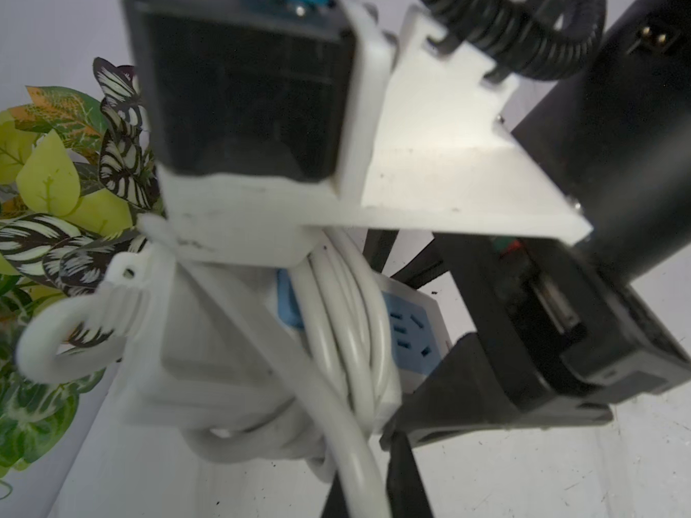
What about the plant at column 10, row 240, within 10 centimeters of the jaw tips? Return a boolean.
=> false
